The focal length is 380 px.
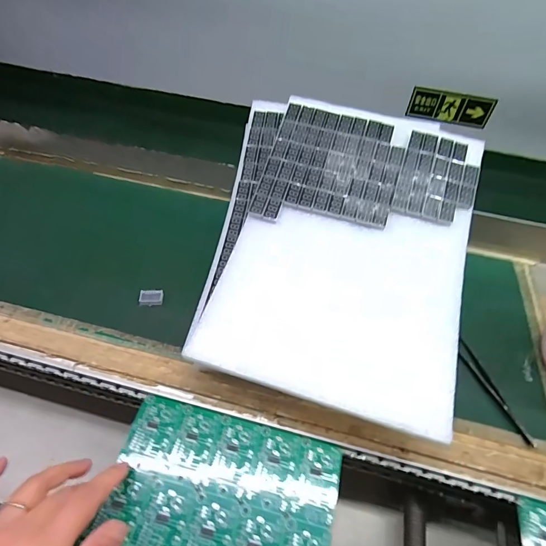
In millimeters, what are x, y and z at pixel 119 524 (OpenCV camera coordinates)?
(-101, 166, 251)

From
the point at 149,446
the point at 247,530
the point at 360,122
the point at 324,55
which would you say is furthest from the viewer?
the point at 324,55

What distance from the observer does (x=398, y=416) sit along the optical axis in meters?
0.296

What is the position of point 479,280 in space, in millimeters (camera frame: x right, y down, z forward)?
(256, 9, 473)

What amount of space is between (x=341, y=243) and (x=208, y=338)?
0.160m

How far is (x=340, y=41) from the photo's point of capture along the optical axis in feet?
4.874

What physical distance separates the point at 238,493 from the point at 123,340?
178mm

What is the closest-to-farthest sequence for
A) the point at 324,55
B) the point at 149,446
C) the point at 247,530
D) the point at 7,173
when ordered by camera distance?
the point at 247,530 < the point at 149,446 < the point at 7,173 < the point at 324,55

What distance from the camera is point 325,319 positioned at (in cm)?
34.1

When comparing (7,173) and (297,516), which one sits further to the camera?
(7,173)

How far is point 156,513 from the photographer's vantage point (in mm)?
297

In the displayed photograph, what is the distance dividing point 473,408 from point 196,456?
0.865 ft

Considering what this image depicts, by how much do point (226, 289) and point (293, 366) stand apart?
91mm

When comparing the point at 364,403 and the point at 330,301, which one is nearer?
the point at 364,403

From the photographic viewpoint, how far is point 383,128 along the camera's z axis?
16.30 inches

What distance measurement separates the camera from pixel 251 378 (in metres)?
0.305

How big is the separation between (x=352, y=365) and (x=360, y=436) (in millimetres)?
70

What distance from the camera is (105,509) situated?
295 mm

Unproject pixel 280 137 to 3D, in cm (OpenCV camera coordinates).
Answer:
(0.8, -14.9, 41.8)

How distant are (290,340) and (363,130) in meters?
0.245

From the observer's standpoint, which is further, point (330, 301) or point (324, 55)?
point (324, 55)

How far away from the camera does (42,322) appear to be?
386 millimetres

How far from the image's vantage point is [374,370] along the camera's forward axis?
31.6cm
